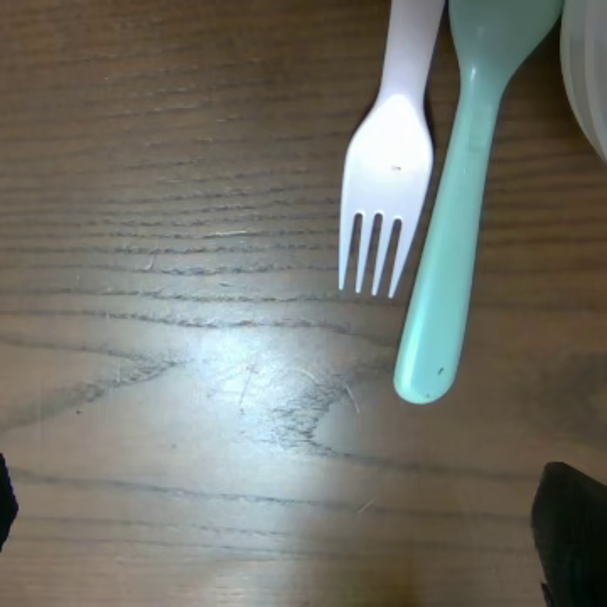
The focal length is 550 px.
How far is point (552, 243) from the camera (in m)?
0.171
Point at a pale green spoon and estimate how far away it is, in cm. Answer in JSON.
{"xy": [499, 27], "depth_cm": 14.5}
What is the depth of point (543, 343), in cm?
18.3
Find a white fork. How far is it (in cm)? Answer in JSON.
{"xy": [392, 150], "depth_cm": 15.9}
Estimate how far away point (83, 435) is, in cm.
21.9
